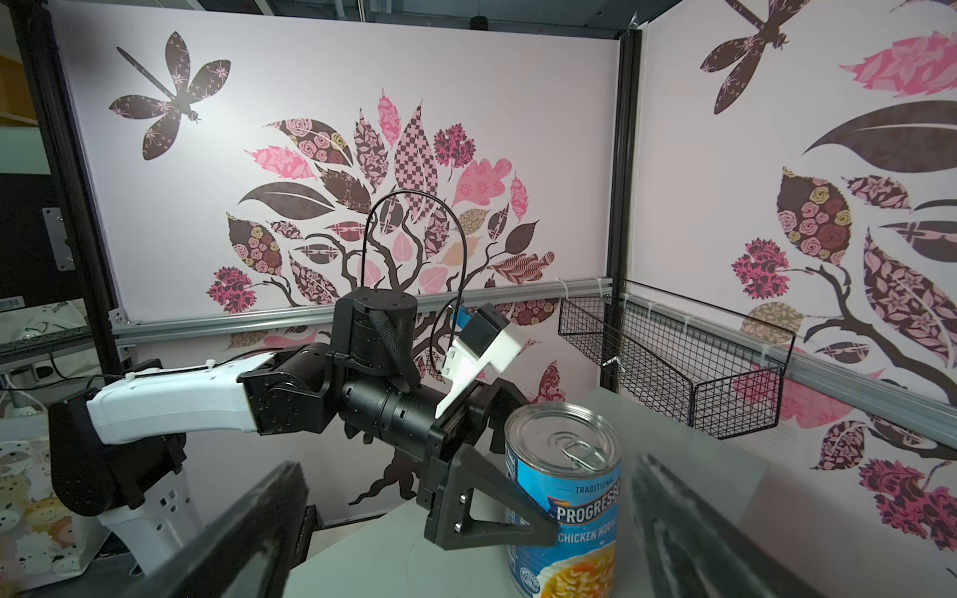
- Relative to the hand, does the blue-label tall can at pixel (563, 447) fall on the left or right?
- right
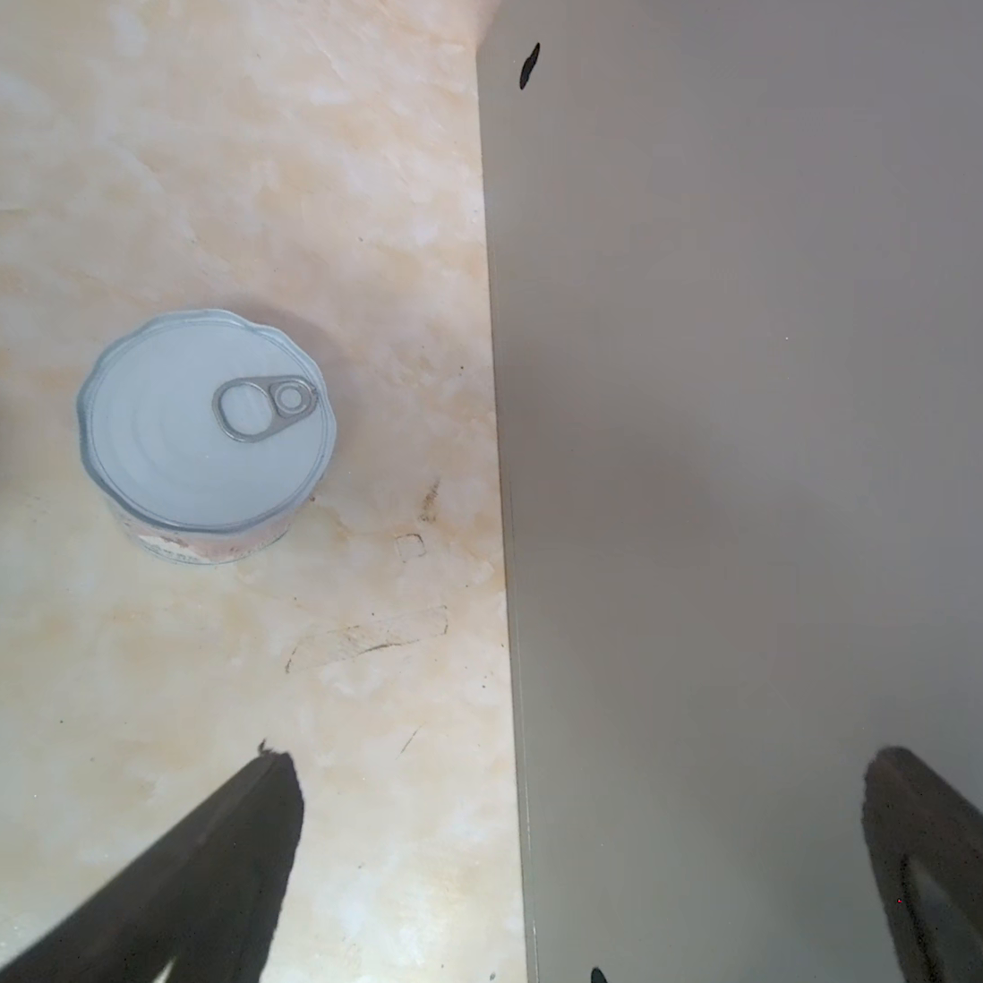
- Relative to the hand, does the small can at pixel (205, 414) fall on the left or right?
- left
